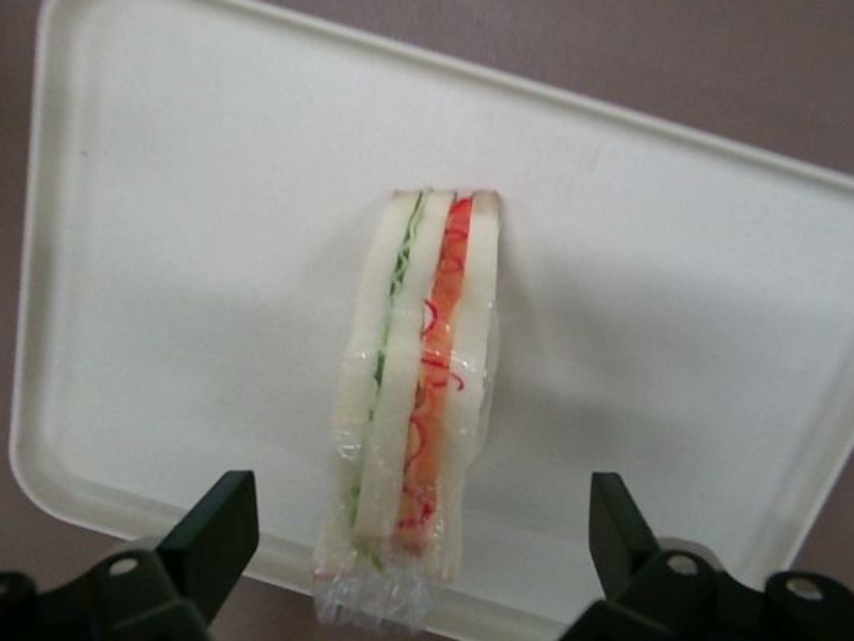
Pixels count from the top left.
Query: Figure out the three-component gripper-frame offset to the tray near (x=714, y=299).
Result: Right: 0.119 meters / up: 0.038 meters / forward: 0.089 meters.
